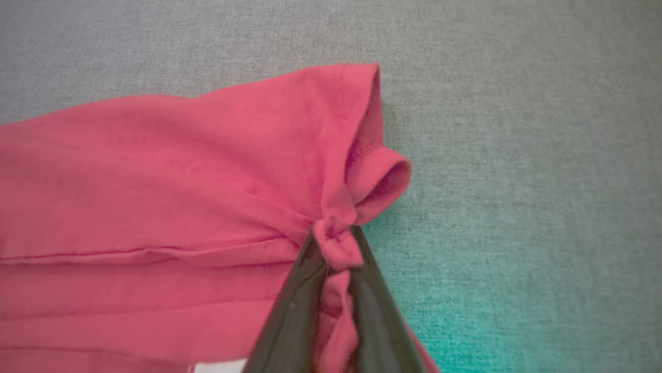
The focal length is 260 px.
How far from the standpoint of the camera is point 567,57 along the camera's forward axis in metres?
0.12

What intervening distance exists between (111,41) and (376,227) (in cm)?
19.4

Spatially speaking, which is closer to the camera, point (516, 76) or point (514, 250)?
point (514, 250)

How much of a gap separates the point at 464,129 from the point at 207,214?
0.11m

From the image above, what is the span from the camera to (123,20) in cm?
15.6

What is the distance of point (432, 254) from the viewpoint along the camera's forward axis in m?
0.10

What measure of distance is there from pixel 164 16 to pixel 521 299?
0.24 metres

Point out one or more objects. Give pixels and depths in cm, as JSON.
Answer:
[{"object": "garment", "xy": [155, 181], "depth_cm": 10.3}]

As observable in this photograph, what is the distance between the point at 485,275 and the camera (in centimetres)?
9.3

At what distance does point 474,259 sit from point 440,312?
0.92 inches

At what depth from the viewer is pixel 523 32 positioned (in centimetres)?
12.8

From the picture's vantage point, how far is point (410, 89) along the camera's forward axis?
118 millimetres

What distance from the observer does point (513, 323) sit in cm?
8.8

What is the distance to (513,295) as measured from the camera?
0.09 m

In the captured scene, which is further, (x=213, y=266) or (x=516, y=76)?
(x=516, y=76)

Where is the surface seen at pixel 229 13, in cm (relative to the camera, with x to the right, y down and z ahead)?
(-6.0, -11.3, 14.6)

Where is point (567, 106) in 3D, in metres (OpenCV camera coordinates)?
(0.107, -0.046, 0.111)
